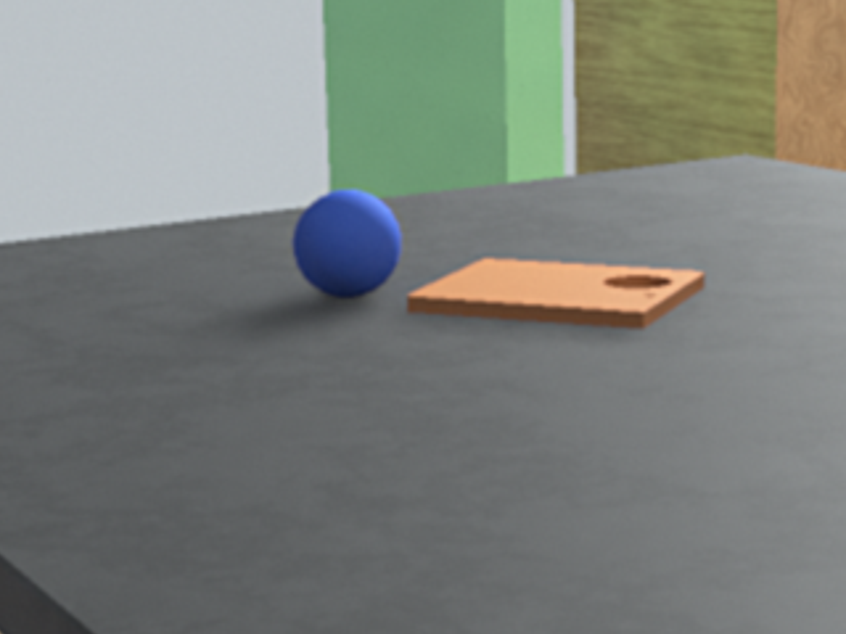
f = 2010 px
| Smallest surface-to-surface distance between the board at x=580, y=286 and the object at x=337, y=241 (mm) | 21 millimeters |
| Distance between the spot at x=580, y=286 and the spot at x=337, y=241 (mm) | 127 millimeters |
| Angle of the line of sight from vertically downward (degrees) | 77 degrees |
